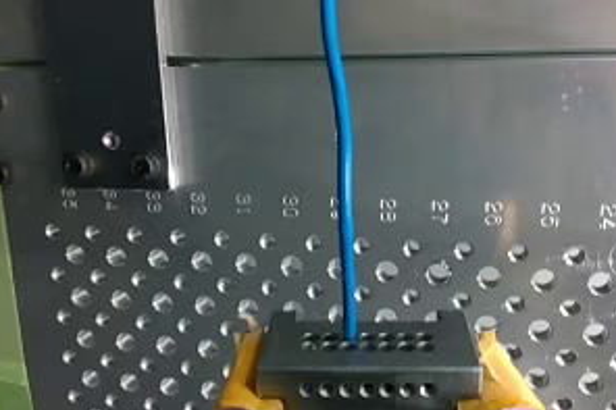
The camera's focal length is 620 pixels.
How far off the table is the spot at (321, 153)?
0.0 centimeters
